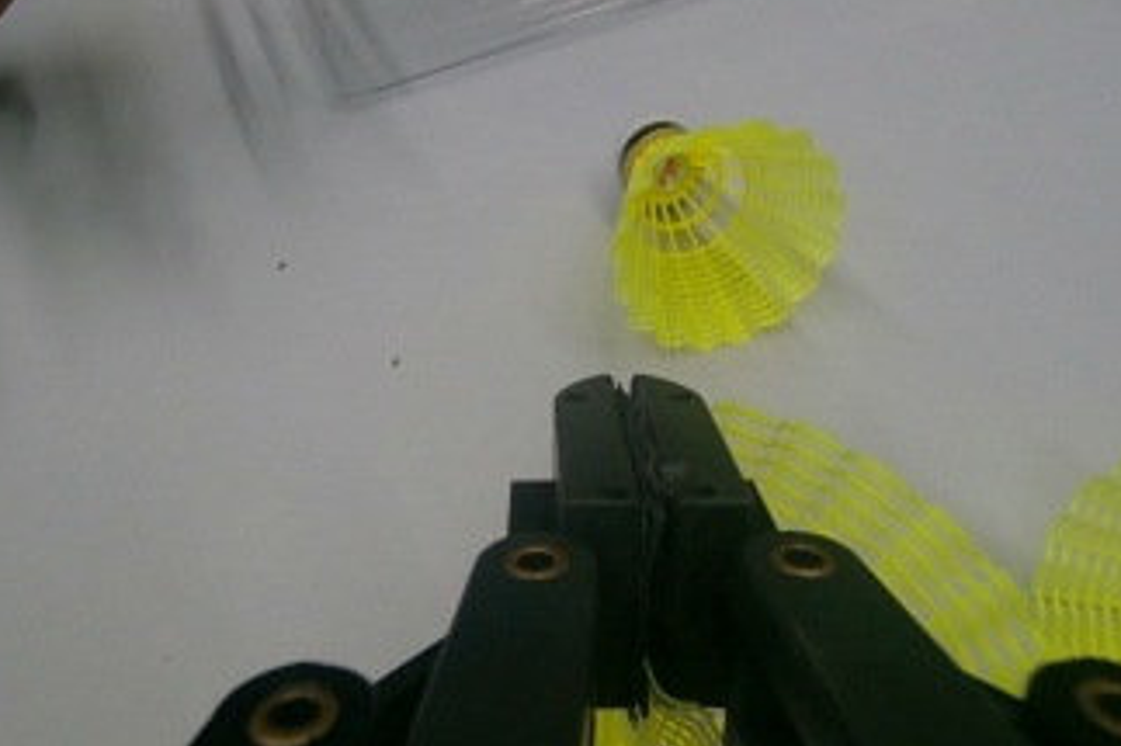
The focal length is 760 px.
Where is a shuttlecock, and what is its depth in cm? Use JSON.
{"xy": [734, 202], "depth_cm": 23.2}
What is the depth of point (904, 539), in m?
0.18
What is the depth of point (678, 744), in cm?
14.3
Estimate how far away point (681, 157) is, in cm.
23.4
